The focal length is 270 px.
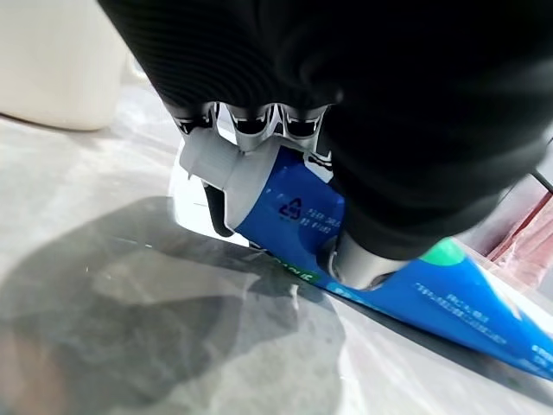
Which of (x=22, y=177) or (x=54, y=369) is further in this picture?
(x=22, y=177)

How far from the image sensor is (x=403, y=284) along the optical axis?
0.529 ft

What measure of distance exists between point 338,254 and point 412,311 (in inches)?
3.51

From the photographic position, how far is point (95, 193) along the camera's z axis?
153 millimetres

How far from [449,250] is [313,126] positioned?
4.48 inches

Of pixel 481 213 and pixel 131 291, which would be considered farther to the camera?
pixel 131 291

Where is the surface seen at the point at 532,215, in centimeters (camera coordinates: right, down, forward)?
(77.2, -2.6, 83.7)

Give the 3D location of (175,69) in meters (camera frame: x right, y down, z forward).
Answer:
(-0.030, -0.044, 0.077)

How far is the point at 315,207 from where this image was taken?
0.480ft

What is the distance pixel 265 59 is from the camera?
0.067 metres

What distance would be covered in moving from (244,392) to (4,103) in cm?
22.2

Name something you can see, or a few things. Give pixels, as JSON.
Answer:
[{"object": "tube", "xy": [449, 303]}]

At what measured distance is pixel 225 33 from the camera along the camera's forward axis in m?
0.063

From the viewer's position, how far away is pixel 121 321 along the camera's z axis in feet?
0.374

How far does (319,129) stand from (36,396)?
153 mm

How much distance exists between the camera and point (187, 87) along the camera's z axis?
0.085 m

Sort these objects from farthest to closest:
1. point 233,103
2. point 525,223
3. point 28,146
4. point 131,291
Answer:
point 525,223, point 28,146, point 131,291, point 233,103

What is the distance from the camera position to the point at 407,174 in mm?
56
